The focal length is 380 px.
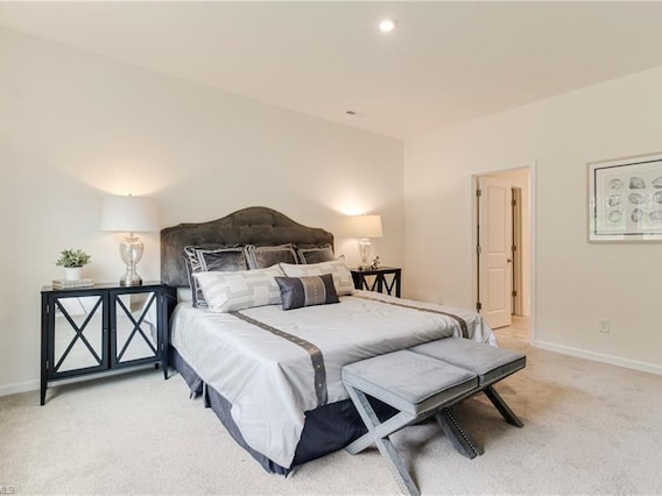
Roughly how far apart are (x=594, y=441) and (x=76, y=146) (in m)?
4.03

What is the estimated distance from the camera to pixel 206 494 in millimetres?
1646

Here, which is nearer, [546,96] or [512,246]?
[546,96]

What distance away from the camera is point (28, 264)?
9.16ft

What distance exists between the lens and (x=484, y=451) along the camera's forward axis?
1.95 m

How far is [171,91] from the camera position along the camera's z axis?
11.2ft

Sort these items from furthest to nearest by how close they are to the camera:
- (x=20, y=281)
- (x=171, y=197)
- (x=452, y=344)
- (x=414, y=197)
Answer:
(x=414, y=197)
(x=171, y=197)
(x=20, y=281)
(x=452, y=344)

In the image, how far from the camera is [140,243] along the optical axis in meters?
3.03

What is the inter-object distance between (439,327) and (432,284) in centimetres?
260

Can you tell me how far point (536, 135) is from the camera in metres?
3.89

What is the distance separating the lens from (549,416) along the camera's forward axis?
7.67ft

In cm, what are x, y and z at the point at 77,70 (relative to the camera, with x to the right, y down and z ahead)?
(-199, -139, 297)

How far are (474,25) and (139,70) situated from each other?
8.90ft

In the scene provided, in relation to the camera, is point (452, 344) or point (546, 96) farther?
point (546, 96)

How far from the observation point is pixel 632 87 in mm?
3238

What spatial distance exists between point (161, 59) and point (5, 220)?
1681 millimetres

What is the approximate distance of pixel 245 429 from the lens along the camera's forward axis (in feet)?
6.00

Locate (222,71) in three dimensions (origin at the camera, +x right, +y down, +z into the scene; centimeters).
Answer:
(-94, -153, 326)

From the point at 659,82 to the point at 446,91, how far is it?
171 cm

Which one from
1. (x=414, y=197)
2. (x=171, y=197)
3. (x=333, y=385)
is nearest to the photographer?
(x=333, y=385)

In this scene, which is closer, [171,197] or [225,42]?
[225,42]

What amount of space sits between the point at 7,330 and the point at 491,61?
13.7 ft

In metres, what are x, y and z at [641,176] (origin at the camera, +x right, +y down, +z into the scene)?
(2.68, -0.62, 3.20)
